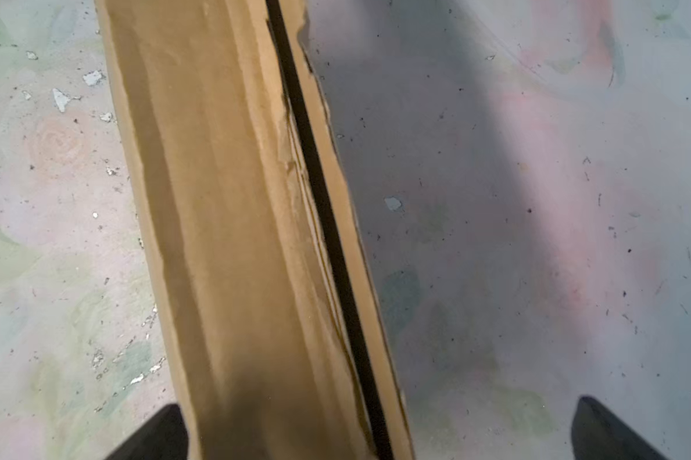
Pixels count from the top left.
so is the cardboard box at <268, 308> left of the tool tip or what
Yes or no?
Yes
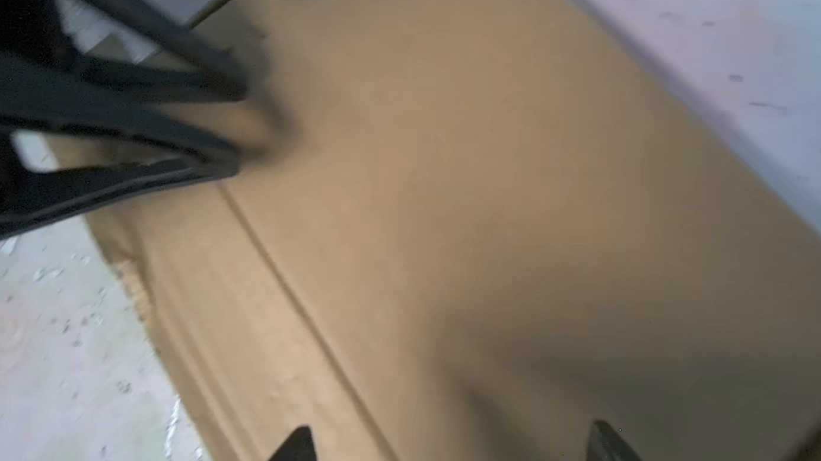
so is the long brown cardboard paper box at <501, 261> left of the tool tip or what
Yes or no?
No
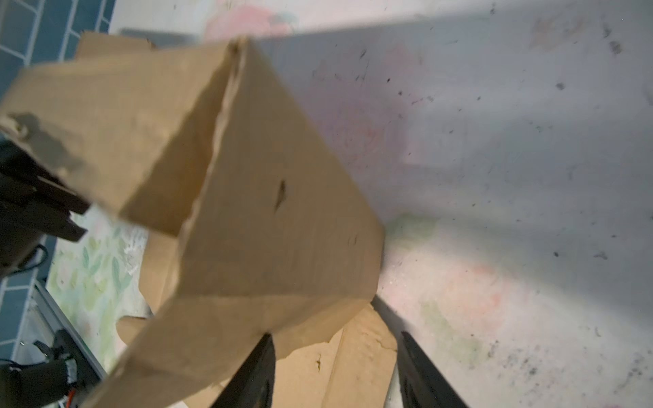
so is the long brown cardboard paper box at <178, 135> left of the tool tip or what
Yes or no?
Yes
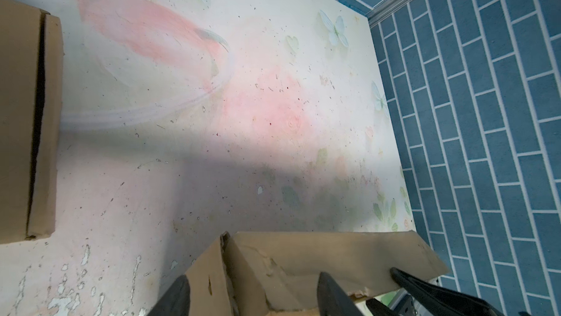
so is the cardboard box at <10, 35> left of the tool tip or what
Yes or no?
Yes
